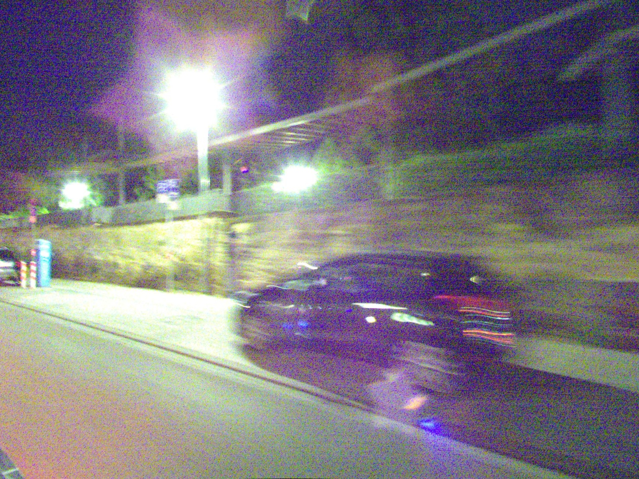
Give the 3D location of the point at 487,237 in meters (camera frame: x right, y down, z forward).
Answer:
(3.13, -0.03, 7.68)

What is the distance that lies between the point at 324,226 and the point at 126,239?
9355mm

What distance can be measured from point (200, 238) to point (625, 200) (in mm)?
10730

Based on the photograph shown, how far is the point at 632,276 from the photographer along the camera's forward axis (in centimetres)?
636

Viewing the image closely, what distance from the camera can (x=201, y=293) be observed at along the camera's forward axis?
1260 cm

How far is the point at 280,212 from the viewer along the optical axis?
1274 cm

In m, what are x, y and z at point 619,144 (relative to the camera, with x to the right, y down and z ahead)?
(5.69, -1.76, 7.97)

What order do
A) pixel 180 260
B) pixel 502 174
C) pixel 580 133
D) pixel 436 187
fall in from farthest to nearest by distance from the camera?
pixel 180 260, pixel 436 187, pixel 502 174, pixel 580 133

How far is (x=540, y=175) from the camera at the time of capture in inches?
335

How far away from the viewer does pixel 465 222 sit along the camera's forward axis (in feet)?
26.1

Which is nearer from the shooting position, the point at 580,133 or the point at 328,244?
the point at 580,133

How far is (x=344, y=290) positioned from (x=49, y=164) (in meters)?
35.0

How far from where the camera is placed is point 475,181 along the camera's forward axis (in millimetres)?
9351

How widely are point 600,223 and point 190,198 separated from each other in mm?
12397

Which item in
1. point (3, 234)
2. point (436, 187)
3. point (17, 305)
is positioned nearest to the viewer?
point (436, 187)

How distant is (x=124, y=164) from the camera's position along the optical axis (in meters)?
18.7

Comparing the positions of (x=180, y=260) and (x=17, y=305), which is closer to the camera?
(x=17, y=305)

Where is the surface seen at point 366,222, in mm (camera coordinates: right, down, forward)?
(1054, -386, 9274)

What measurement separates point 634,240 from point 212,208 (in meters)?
11.4

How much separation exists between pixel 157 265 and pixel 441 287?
1205cm

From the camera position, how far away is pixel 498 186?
7.66m

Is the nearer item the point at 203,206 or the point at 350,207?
the point at 350,207

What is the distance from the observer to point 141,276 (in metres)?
14.5
